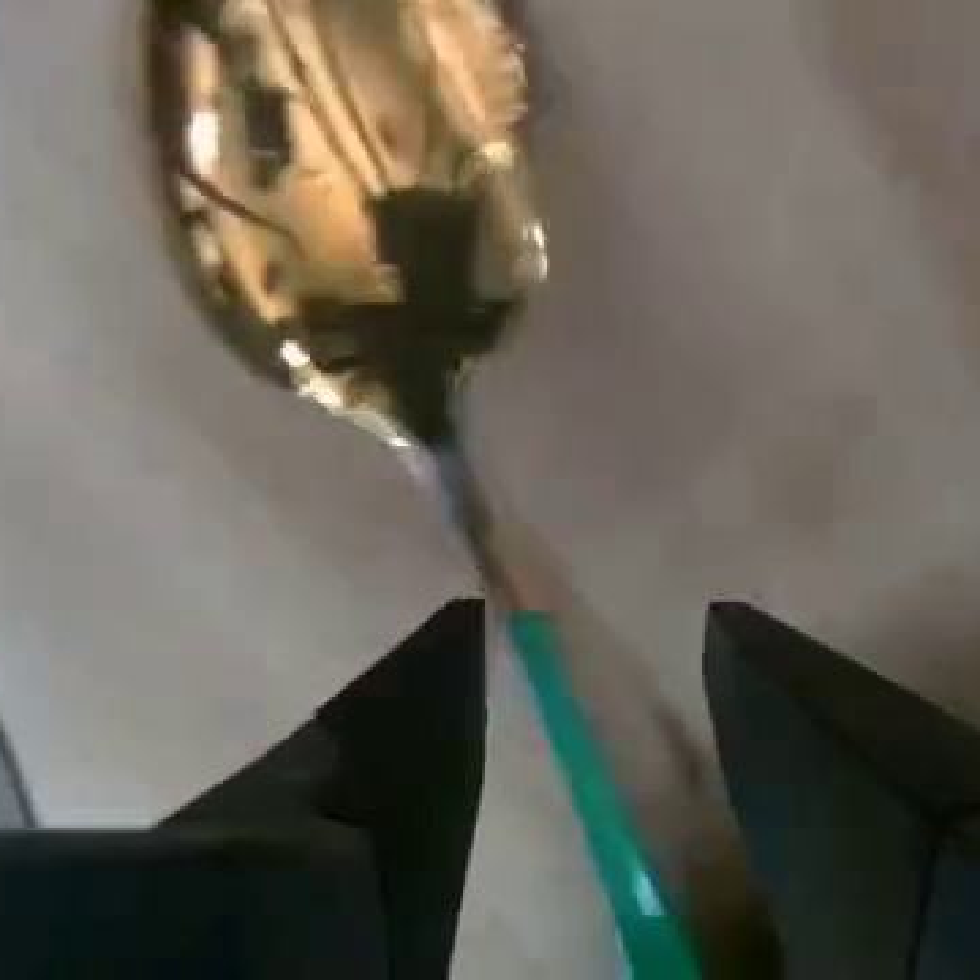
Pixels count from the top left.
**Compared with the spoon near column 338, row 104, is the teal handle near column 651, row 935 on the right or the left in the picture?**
Right.

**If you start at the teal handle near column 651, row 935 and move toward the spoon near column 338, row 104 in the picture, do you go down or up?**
Up.

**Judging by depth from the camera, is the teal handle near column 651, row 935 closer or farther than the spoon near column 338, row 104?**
Farther.

